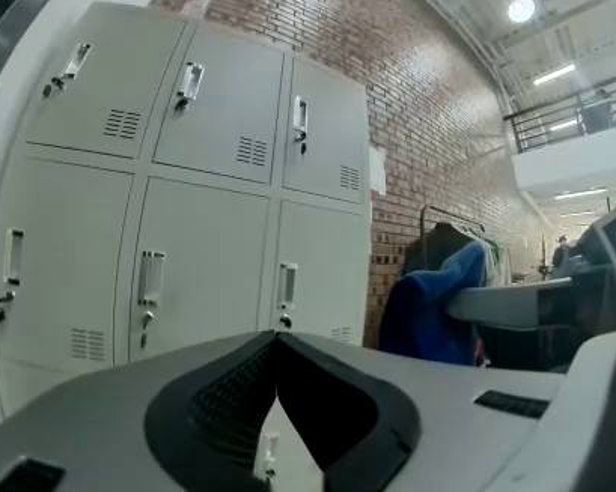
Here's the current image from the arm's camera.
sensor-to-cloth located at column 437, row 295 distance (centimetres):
16.1
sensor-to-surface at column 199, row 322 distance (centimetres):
41.9
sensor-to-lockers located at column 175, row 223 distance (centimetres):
39.1
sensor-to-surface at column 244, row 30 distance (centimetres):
83.5
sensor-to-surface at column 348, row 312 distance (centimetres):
60.6
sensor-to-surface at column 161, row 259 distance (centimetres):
38.1
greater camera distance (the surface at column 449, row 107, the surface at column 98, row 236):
surface at column 449, row 107
